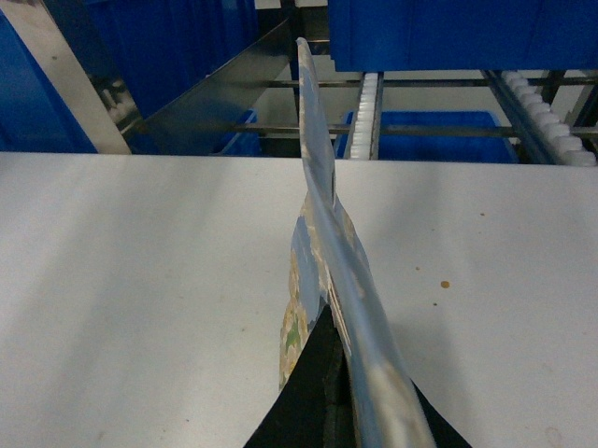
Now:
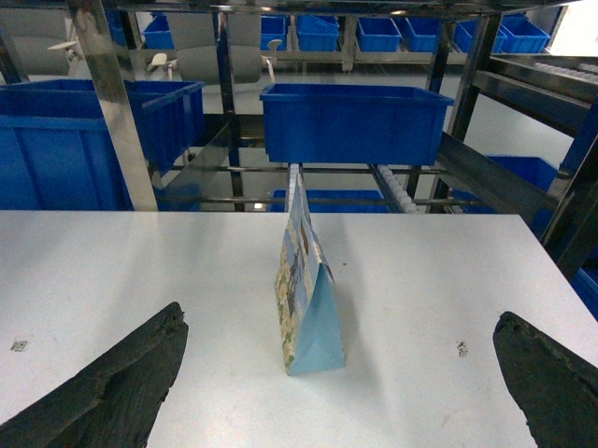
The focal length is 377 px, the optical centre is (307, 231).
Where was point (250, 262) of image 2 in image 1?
[252, 264]
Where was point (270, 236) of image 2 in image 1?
[296, 209]
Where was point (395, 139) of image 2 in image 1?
[541, 25]
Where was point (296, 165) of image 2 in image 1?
[374, 76]
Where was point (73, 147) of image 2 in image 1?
[7, 50]
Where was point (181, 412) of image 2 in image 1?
out of view
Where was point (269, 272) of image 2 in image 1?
[283, 289]
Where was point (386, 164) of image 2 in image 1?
[516, 70]
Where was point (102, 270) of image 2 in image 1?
[14, 260]
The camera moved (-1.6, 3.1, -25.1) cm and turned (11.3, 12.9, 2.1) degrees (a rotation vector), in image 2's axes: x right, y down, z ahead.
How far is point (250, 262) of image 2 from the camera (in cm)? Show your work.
In image 1: (252, 264)
Lens distortion: small
With the camera's turn undone = (252, 264) rotated by (-11.3, -12.9, -2.1) degrees = (159, 350)
Shift in x = 159 - 250 = -91 px
Pixels from centre = 159 - 307 = -148 px
Depth = (focal length * move right - pixels from centre * move ahead) / shift = (377 * (-1.6) - (-148) * (-25.1)) / (-91) = (-603.2 - 3714.8) / (-91) = -4318 / (-91) = 47.5 cm
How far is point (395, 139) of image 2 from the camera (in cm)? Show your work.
In image 1: (541, 25)
Lens distortion: small
With the camera's turn undone = (541, 25) rotated by (-11.3, -12.9, -2.1) degrees = (419, 122)
Shift in x = 419 - 395 = 24 px
Pixels from centre = 419 - 307 = 112 px
Depth = (focal length * move right - pixels from centre * move ahead) / shift = (377 * (-1.6) - 112 * (-25.1)) / 24 = (-603.2 - (-2811.2)) / 24 = 2208 / 24 = 92.0 cm
